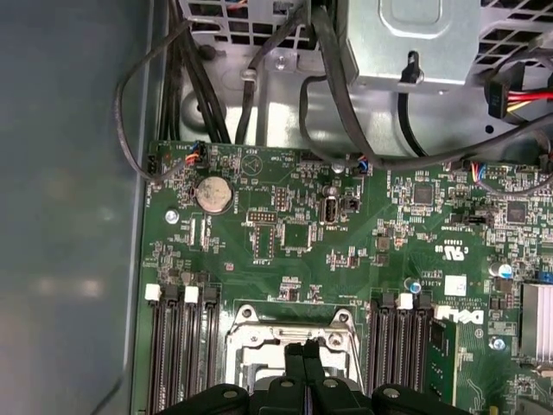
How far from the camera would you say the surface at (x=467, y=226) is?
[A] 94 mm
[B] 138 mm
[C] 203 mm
C
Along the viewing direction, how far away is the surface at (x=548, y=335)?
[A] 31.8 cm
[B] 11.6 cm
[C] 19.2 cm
C
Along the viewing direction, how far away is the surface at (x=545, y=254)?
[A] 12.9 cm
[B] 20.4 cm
B
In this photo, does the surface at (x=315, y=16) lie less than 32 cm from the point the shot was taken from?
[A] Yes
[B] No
A
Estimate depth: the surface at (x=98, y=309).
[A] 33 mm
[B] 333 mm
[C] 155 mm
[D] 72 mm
C
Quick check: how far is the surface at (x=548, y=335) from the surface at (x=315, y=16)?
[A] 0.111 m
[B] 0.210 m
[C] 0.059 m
B
